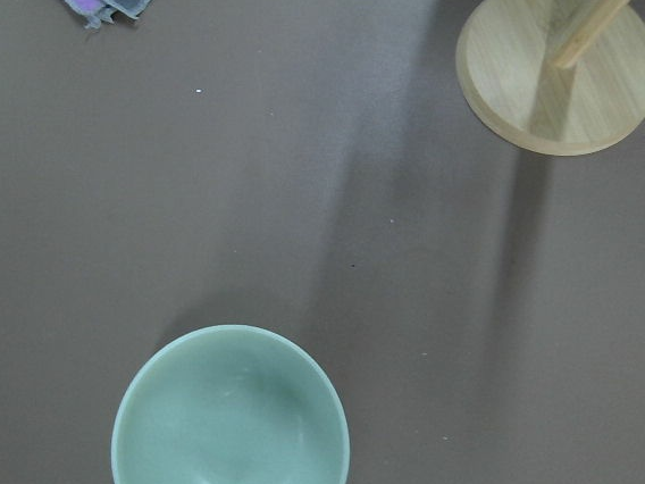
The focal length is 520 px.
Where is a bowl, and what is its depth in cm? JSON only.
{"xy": [229, 433], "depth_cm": 34.8}
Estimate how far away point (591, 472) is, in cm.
33.8
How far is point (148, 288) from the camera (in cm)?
37.8
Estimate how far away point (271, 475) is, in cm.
34.0
